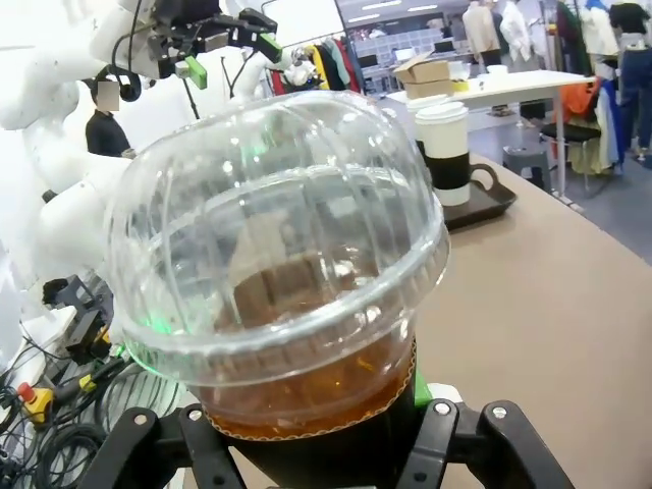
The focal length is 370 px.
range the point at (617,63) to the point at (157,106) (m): 4.2
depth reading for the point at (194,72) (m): 0.3
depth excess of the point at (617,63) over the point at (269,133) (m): 2.4
